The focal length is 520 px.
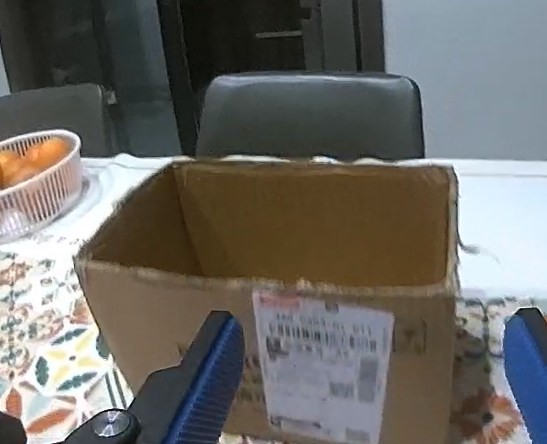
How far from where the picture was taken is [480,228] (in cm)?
54.3

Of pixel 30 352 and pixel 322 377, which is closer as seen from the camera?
pixel 322 377

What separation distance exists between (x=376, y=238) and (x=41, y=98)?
0.83m

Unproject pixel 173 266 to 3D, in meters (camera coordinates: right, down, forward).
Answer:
(-0.085, 0.037, 0.436)

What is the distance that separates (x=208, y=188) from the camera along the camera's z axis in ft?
1.40

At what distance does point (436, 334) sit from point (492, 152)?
1.38m

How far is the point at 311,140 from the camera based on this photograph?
0.78 m

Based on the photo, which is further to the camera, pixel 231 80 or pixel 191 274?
pixel 231 80

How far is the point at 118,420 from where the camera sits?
0.271 ft

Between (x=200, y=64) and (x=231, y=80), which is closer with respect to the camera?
(x=231, y=80)

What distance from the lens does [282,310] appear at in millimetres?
271

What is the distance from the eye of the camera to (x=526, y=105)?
4.466 ft

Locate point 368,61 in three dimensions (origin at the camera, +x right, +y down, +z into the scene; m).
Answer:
(0.273, -0.475, 1.483)

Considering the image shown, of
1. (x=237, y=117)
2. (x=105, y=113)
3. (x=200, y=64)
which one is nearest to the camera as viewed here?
(x=237, y=117)

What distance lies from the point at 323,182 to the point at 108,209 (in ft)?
1.41

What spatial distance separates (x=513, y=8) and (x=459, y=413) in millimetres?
1253

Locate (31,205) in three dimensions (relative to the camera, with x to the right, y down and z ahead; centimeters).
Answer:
(-34.1, -1.8, 67.8)

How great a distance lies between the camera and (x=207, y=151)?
0.85 metres

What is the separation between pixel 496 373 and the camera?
1.204ft

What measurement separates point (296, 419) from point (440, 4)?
1.29m

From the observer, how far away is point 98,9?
1.80 metres

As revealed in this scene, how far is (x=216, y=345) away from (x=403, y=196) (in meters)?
0.29

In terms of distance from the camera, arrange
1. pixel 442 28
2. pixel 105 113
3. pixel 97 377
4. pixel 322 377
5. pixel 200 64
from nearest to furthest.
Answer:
pixel 322 377 < pixel 97 377 < pixel 105 113 < pixel 442 28 < pixel 200 64
